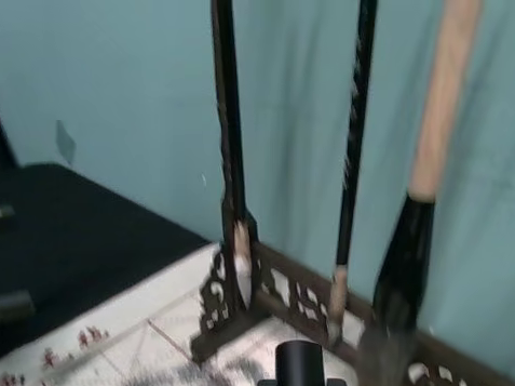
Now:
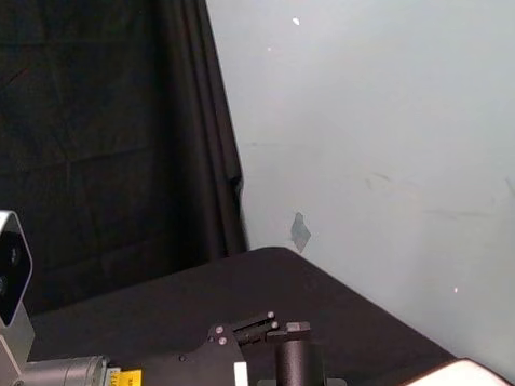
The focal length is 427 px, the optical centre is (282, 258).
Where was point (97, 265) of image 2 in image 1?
out of view
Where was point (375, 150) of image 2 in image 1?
[113, 39]
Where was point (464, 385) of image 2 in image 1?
hidden
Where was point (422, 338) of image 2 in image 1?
[184, 231]
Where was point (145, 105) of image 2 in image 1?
out of view
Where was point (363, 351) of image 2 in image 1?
[124, 249]
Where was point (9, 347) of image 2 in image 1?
out of view
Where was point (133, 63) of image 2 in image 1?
out of view
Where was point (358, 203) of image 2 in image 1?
[110, 101]
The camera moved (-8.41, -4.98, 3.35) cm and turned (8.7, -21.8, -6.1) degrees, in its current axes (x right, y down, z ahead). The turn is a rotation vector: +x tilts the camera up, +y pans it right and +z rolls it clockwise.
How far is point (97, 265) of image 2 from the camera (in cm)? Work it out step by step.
Match in image 1: out of view, so can't triangulate
Estimated depth ≈ 84.0 cm
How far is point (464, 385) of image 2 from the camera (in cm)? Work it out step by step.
Match in image 1: hidden, so can't triangulate
Estimated depth ≈ 43.1 cm
